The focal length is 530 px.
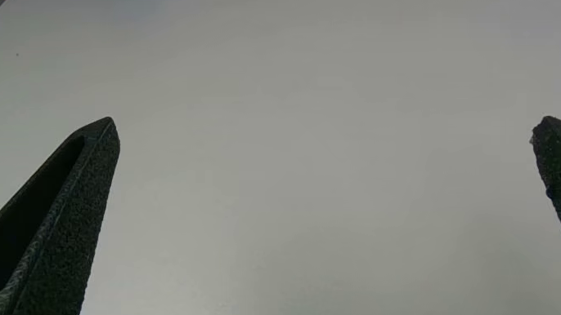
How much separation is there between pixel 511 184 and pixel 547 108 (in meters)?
0.071

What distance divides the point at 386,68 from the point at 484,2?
0.395ft

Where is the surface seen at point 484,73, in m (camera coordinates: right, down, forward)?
(0.138, -0.057, 0.352)

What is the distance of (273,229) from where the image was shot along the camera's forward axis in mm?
277

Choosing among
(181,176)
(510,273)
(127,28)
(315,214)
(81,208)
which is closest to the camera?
(81,208)

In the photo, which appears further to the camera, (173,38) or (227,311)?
(173,38)

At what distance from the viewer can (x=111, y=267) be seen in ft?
0.893

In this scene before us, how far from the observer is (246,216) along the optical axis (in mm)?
286

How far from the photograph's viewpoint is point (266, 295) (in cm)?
25.0

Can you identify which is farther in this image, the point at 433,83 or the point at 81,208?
the point at 433,83

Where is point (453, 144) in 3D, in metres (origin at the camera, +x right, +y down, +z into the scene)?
(0.101, -0.008, 0.307)

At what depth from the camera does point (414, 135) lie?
0.316 meters

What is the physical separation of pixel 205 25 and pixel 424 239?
10.64 inches

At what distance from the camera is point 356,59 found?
0.381m

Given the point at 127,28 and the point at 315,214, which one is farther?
the point at 127,28

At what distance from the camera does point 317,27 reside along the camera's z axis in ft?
1.372

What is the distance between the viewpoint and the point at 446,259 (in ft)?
0.828

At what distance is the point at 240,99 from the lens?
14.27 inches

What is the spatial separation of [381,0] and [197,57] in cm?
16.2

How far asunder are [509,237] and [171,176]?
0.618 feet

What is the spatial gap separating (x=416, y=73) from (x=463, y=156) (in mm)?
84

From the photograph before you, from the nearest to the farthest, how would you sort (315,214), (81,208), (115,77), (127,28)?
1. (81,208)
2. (315,214)
3. (115,77)
4. (127,28)

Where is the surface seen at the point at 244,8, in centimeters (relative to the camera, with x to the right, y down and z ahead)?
(-3.1, -12.9, 45.5)
